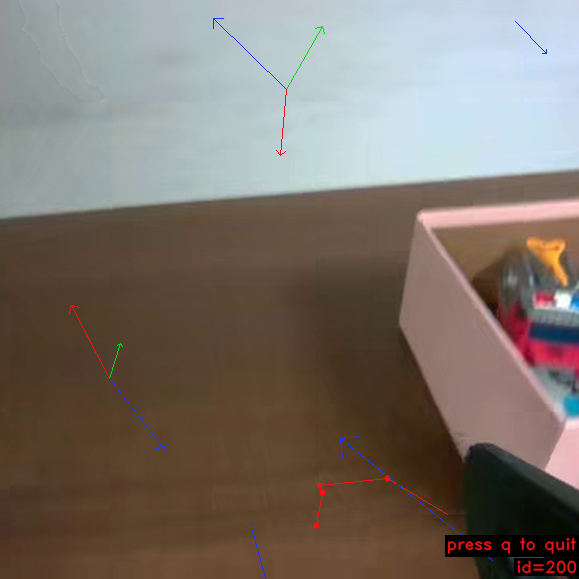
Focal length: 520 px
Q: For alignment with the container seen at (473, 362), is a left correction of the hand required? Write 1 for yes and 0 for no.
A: 0
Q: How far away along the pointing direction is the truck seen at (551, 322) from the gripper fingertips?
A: Around 20.8 centimeters to go.
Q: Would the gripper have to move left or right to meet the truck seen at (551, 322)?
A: Hmm, right.
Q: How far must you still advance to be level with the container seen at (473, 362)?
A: The container seen at (473, 362): 17.8 centimeters.
